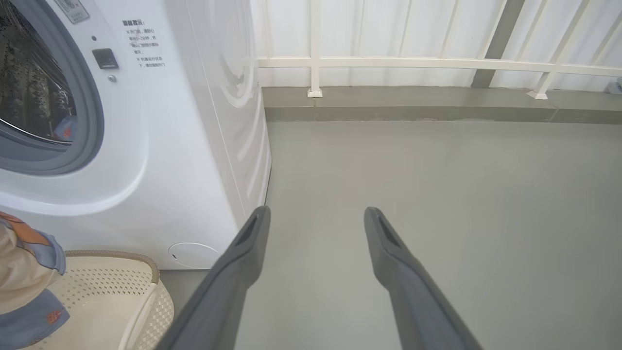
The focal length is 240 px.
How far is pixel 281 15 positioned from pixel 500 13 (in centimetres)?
98.0

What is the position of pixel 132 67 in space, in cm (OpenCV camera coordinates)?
(-19.4, -13.9, 25.8)

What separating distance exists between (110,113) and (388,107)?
1.031 m

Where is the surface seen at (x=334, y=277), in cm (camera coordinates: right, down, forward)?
(5.9, 19.4, 55.8)

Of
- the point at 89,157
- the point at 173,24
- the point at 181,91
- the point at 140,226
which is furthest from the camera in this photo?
the point at 140,226

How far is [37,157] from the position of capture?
1.230 ft

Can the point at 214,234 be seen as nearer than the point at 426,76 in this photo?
Yes

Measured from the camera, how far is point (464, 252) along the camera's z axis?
59.9 centimetres

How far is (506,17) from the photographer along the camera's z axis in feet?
3.405

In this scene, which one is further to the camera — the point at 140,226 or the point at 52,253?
the point at 140,226

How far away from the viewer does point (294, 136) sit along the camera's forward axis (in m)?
1.032

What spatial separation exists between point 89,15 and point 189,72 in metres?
0.110

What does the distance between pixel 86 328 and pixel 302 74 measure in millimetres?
1227

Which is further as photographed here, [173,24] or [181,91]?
[181,91]

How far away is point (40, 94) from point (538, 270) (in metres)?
1.192

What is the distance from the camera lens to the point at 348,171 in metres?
0.843

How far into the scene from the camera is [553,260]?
575mm

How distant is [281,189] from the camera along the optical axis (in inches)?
30.86

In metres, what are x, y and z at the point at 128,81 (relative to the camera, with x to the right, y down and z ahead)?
(-0.218, -0.136, 0.283)

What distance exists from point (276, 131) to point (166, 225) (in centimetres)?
72.5

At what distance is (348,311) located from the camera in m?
0.501

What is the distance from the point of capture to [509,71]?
1.195 metres

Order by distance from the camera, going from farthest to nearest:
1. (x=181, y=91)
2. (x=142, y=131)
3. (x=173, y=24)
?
(x=142, y=131)
(x=181, y=91)
(x=173, y=24)
